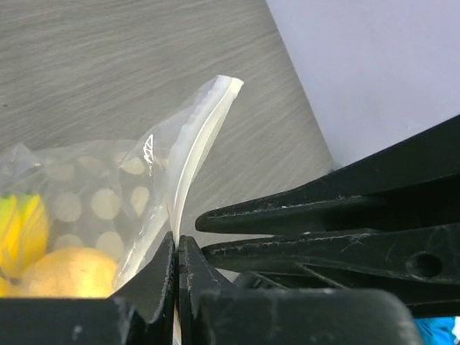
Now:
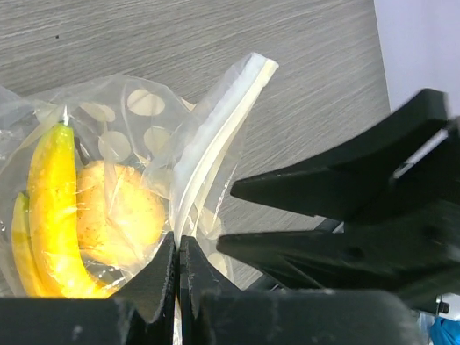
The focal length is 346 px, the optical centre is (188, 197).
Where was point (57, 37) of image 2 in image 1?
[6, 105]
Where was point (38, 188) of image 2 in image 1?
out of view
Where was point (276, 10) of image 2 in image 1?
[197, 59]
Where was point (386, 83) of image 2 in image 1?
[311, 106]
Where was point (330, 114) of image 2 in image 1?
[263, 138]
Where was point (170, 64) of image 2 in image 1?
[109, 115]
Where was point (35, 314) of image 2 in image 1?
on the gripper
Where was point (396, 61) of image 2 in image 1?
[314, 86]
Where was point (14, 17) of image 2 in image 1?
out of view
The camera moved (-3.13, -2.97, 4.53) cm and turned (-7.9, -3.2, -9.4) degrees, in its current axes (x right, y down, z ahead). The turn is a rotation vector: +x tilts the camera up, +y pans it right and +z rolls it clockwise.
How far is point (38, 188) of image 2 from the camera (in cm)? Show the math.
Same point in image 1: out of view, so can't triangulate
Estimated depth ≈ 22.2 cm
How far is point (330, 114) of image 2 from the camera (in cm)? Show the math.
Same point in image 1: (263, 138)
Lens distortion: small
With the camera's turn undone = (263, 138) rotated by (7.9, 3.2, 9.4) degrees = (299, 102)
Disparity in x = 299 − 330 = -31 px
Pixels from centre = 299 − 188 = 111 px
Depth = (focal length × move right − pixels from centre × move ahead) ÷ disparity = (346 × (-3.13) − 111 × 4.53) ÷ (-31) = (-1082.98 − 502.83) ÷ (-31) = -1585.81 ÷ (-31) = 51.2 cm
